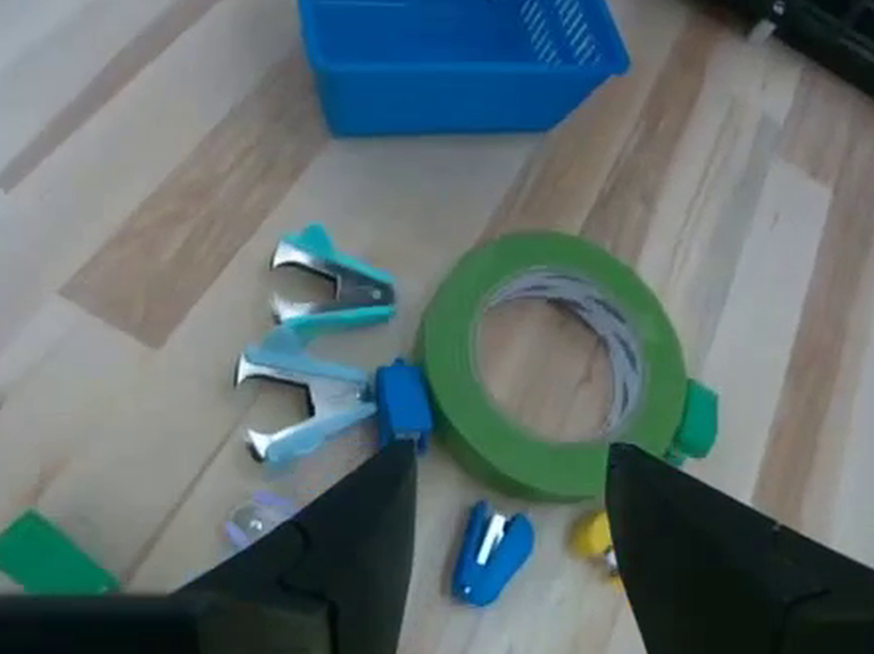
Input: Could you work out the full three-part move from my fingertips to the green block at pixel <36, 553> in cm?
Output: 14.4 cm to the left; 7.4 cm down; 7.2 cm forward
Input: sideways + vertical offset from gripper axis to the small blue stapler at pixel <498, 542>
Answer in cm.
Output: 0.6 cm to the right; 10.0 cm down
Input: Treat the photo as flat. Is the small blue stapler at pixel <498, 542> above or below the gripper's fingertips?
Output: below
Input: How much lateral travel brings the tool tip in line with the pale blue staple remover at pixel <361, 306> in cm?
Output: 5.0 cm to the left
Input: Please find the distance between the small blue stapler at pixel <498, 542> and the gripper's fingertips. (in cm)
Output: about 15.2 cm
